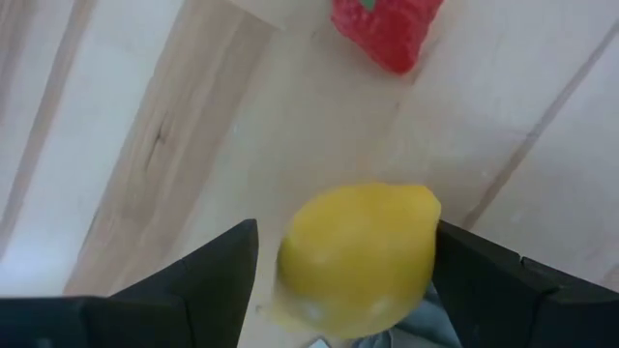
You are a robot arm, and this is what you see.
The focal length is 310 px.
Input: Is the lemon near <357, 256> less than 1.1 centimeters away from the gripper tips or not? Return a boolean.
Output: false
